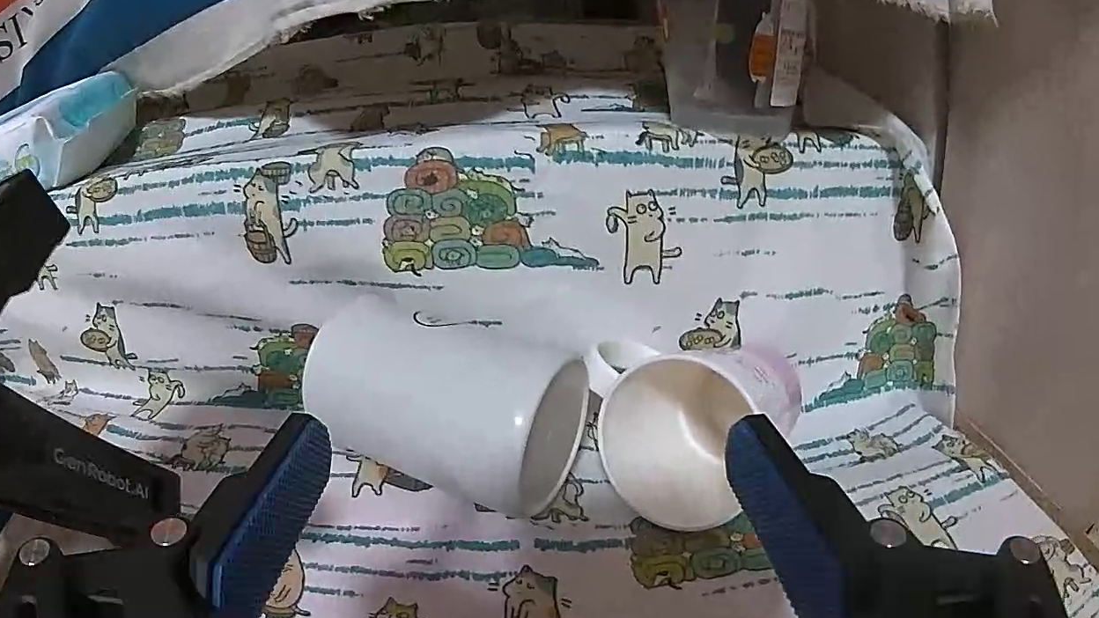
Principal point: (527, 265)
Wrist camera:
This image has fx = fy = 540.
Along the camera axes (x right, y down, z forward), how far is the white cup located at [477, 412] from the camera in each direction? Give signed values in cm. [-1.9, 5.5, 20.1]
